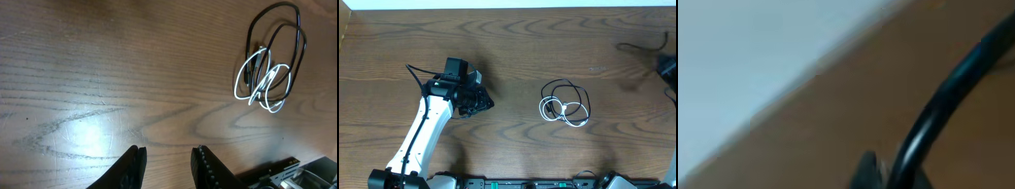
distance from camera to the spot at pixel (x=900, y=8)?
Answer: 51.4 centimeters.
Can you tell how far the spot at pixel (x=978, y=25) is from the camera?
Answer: 39.9 centimeters.
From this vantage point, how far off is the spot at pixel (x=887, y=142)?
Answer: 45.7 centimeters.
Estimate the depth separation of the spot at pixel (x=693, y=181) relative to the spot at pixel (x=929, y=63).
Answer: 45.2 centimeters.
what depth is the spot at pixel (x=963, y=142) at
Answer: 37.4 centimeters.
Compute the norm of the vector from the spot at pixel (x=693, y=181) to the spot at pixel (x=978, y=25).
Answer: 79.0 centimeters.
